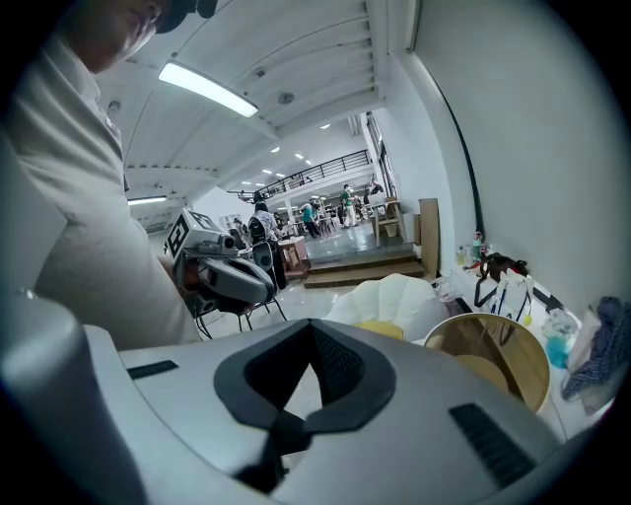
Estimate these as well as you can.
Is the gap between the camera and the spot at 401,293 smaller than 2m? yep
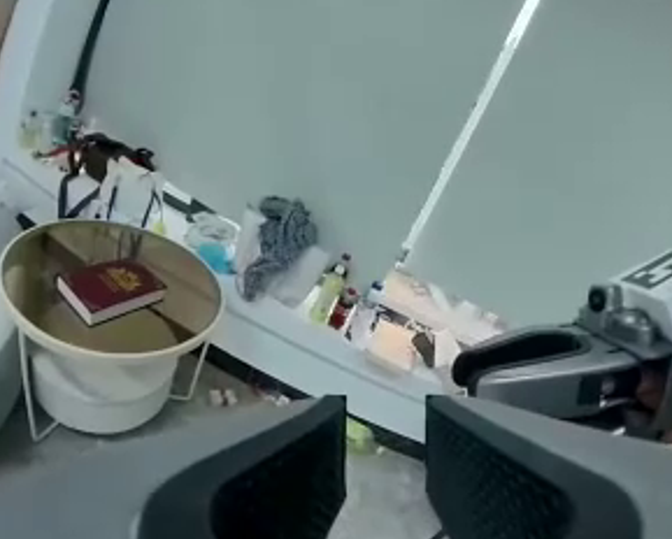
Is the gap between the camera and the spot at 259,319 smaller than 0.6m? nope
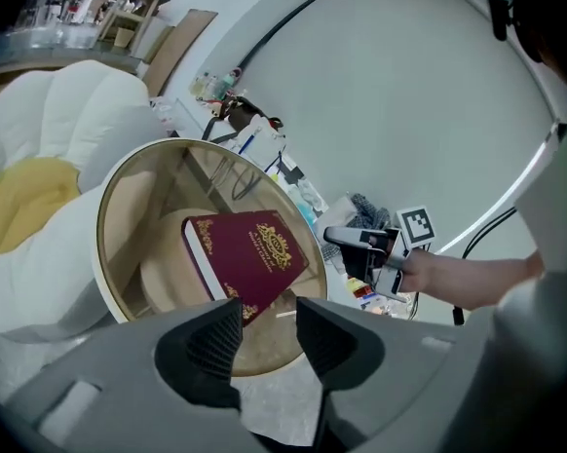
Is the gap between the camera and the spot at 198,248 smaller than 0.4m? yep
